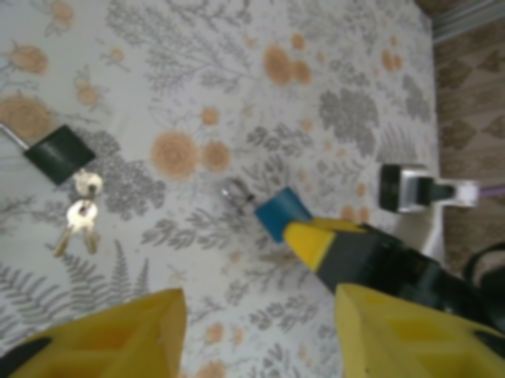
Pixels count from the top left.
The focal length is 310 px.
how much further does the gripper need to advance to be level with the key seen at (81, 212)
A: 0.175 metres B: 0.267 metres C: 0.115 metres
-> C: 0.115 metres
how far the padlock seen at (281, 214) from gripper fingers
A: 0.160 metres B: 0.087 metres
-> A: 0.160 metres
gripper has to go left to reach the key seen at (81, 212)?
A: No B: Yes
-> B: Yes
